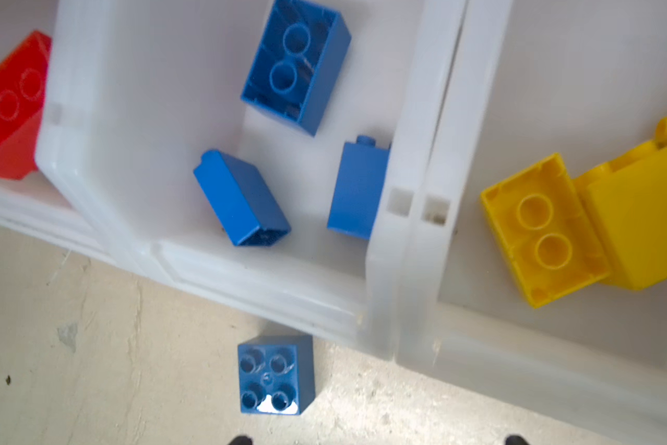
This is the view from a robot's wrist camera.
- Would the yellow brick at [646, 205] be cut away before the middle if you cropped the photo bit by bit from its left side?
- no
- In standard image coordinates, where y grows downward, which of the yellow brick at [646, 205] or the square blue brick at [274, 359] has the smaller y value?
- the yellow brick
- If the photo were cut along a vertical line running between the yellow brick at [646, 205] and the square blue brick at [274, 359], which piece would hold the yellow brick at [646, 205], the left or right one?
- right
